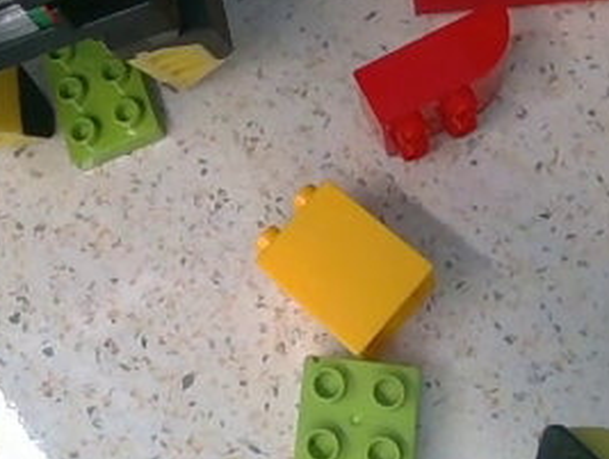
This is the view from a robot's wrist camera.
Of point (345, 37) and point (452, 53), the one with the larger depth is point (345, 37).
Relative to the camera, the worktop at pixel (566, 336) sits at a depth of 0.26 m.
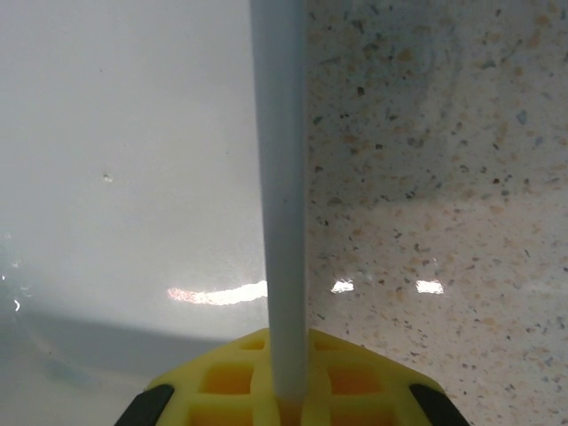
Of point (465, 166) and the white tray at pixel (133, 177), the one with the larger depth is the white tray at pixel (133, 177).
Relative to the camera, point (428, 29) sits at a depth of 0.09 m.
